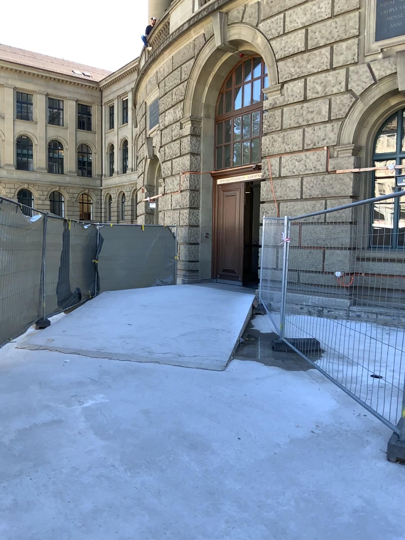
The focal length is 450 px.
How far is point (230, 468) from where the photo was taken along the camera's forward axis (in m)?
2.95

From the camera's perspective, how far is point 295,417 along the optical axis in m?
3.88

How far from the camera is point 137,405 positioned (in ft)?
13.3

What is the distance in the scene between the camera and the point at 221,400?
4250mm

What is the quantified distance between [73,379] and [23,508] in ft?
7.52

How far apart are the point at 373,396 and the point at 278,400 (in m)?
0.88

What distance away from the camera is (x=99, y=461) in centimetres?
299

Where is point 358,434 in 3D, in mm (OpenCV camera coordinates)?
(1241, 1328, 3592)

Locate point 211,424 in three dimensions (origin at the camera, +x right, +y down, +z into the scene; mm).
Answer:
(62, 1276, 3684)

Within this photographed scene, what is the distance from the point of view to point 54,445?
3.22 m

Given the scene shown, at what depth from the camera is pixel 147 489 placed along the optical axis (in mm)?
2674

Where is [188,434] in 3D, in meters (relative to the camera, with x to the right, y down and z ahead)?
(-0.12, 1.28, 3.46)

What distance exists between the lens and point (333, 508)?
2.57m

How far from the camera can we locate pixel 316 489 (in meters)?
2.75
